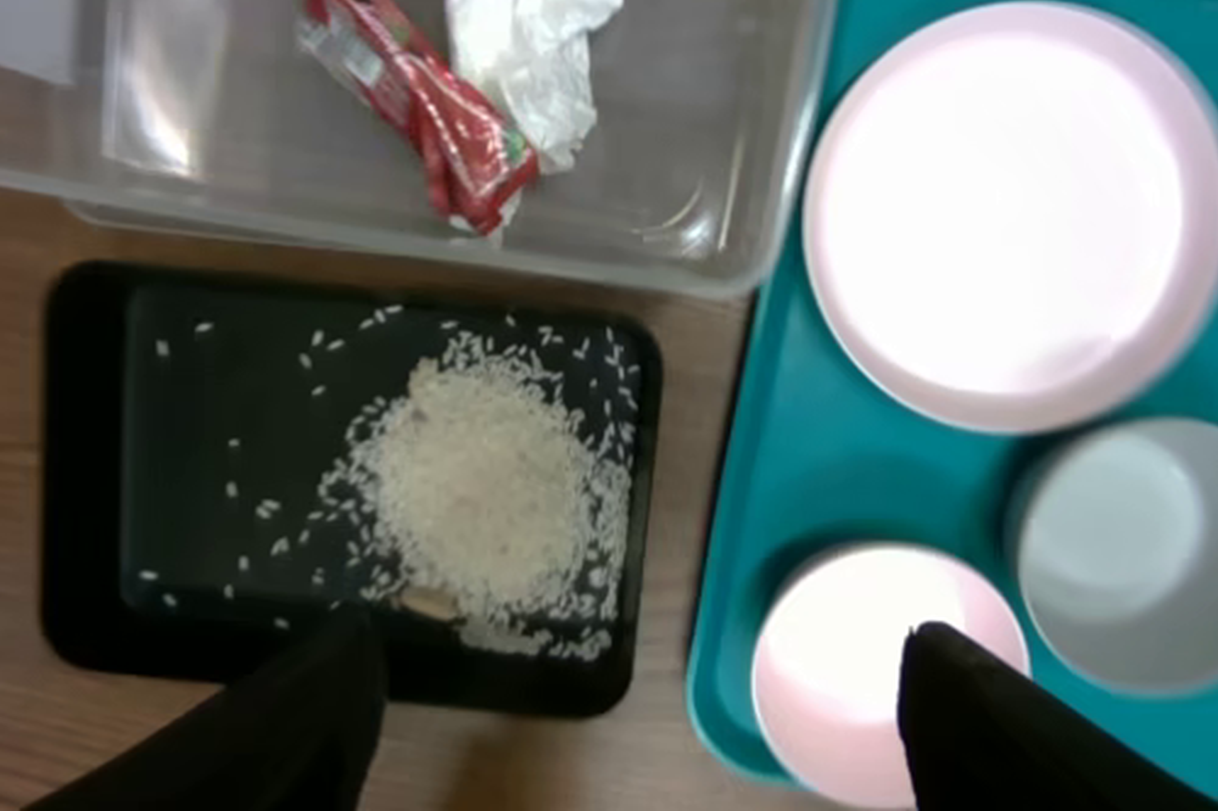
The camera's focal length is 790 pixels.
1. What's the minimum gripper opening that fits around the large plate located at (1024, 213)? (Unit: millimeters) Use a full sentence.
The span of the large plate located at (1024, 213) from edge to edge is 186 mm.
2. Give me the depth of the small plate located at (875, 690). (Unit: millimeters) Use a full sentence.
The estimated depth of the small plate located at (875, 690) from the camera is 387 mm.
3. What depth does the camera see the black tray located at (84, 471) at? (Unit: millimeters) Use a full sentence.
The depth of the black tray located at (84, 471) is 362 mm.
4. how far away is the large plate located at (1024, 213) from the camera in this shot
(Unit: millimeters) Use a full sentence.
Looking through the camera, the large plate located at (1024, 213) is about 361 mm away.
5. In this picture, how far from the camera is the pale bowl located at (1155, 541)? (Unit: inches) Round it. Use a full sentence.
The z-distance from the camera to the pale bowl located at (1155, 541) is 15 in.
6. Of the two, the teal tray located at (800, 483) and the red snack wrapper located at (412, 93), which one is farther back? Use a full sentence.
Between the teal tray located at (800, 483) and the red snack wrapper located at (412, 93), the object deeper in the scene is the teal tray.
